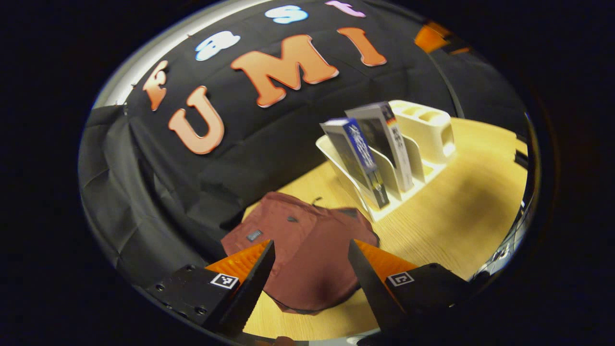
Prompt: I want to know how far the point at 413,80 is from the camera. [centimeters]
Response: 46.5 cm

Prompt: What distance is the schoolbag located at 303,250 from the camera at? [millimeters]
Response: 320 mm

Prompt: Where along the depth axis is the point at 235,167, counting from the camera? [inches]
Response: 26.1 in

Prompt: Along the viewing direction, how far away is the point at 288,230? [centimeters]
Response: 39.3 cm

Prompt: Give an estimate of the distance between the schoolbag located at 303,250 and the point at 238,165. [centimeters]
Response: 52.4 cm

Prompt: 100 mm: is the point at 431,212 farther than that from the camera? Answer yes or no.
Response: yes

